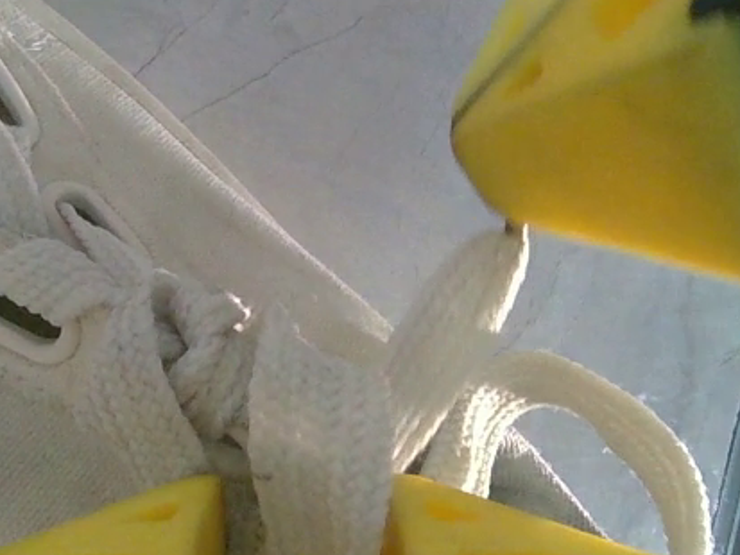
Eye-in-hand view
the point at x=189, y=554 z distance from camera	71 mm.
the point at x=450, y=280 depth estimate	97 mm.
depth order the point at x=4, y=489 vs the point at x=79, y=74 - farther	The point at x=79, y=74.
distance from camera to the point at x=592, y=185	78 mm.
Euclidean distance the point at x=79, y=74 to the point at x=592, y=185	98 mm.
